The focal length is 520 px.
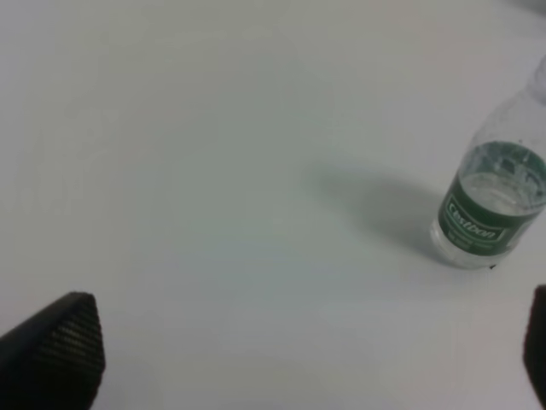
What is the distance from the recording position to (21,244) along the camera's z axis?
0.417 meters

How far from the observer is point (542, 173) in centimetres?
28.6

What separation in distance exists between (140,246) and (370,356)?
195 millimetres

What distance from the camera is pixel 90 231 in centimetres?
42.4

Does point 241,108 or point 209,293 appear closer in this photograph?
point 209,293

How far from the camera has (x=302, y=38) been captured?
577 mm

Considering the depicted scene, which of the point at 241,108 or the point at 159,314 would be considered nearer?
the point at 159,314

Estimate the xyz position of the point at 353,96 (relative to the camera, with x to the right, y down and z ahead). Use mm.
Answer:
(81, -105, 519)

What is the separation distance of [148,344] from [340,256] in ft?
0.510

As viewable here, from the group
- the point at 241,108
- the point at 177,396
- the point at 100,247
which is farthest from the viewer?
the point at 241,108

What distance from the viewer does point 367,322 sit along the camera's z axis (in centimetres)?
36.8

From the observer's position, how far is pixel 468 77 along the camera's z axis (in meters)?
0.532

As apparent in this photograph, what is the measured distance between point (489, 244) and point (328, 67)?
0.275m

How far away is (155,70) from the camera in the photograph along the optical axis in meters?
0.547

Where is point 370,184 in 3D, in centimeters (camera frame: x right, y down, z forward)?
(8.5, -1.4, 44.8)

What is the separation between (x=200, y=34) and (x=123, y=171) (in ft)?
0.678

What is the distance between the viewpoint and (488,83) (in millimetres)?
526

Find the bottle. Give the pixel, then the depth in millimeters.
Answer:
(492, 206), 318 millimeters
